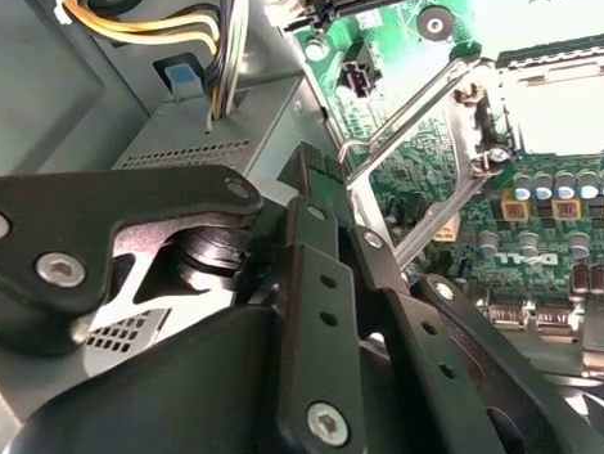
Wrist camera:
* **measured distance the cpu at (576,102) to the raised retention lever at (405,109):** 0.057 m
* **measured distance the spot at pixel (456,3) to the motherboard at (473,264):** 0.135 m
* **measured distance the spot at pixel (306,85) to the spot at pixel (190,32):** 0.064 m
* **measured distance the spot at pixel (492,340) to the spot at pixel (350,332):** 0.047 m
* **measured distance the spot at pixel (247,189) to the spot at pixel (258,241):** 0.013 m
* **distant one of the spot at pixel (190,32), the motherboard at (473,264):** the motherboard at (473,264)
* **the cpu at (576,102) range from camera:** 0.165 m
